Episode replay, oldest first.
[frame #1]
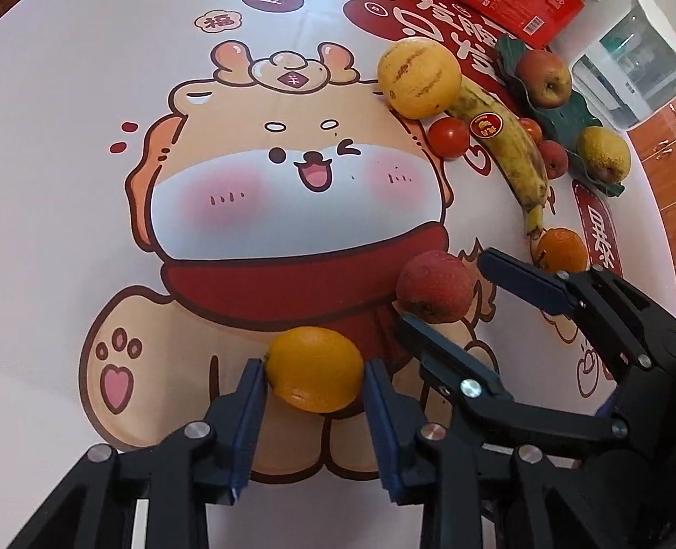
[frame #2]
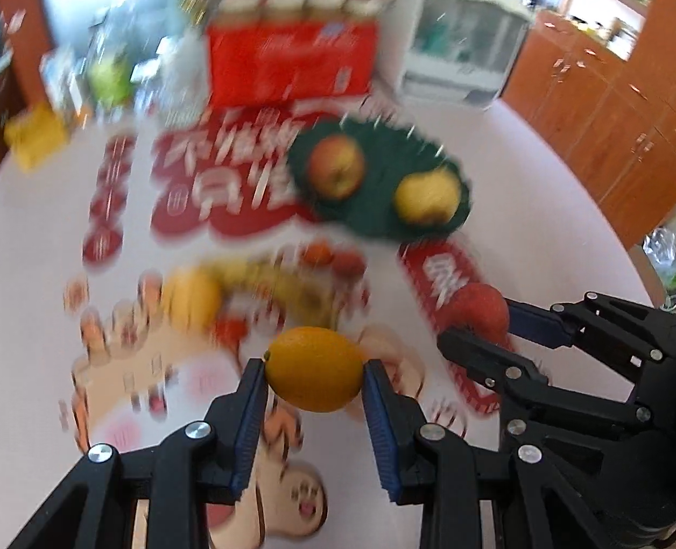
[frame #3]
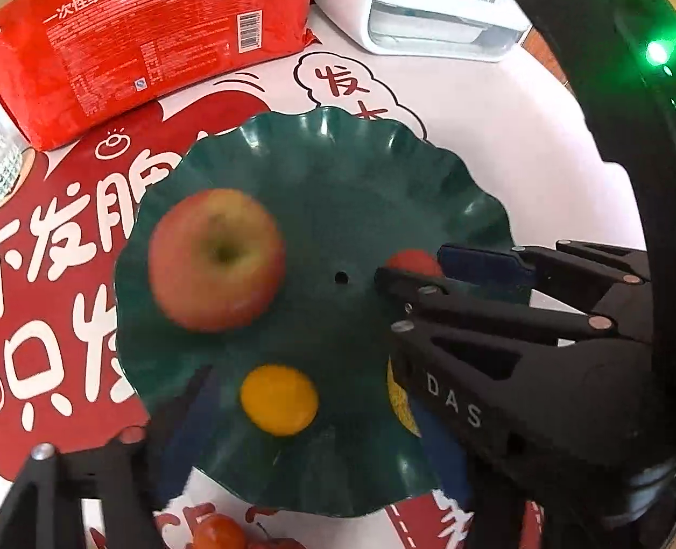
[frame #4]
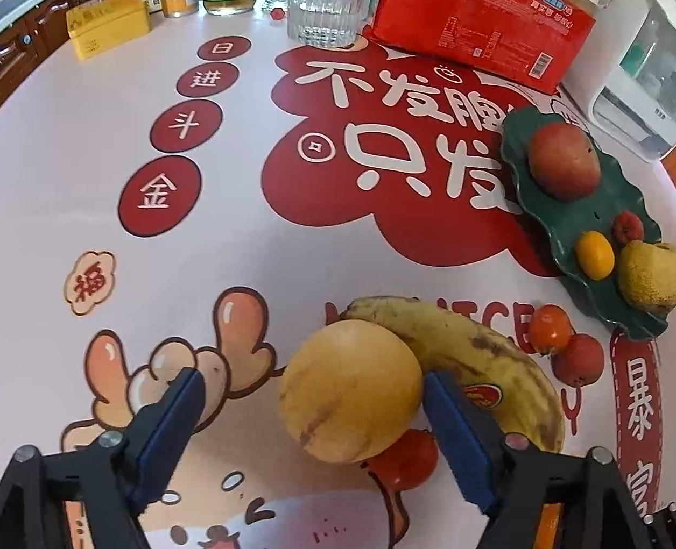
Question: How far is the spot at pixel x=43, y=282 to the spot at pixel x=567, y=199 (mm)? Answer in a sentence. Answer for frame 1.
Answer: They're about 391 mm apart.

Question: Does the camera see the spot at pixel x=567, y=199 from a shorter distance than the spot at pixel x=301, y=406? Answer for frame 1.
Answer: no

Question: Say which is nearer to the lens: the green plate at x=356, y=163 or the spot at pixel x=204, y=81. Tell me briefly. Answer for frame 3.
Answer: Should be the green plate at x=356, y=163.

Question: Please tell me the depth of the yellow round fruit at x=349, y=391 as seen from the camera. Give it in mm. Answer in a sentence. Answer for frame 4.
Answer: It's 95 mm away.

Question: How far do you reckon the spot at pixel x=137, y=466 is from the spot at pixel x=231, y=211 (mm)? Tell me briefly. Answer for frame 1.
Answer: Approximately 112 mm.

